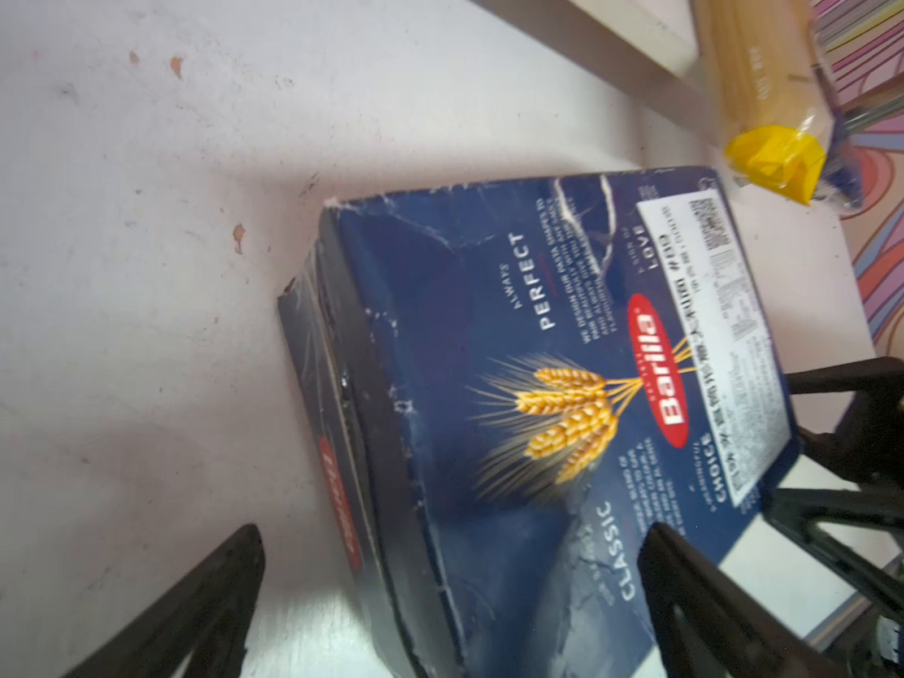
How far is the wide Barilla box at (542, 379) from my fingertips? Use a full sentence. The gap between the jaw tips and the wide Barilla box at (542, 379) is about 1.9 inches.
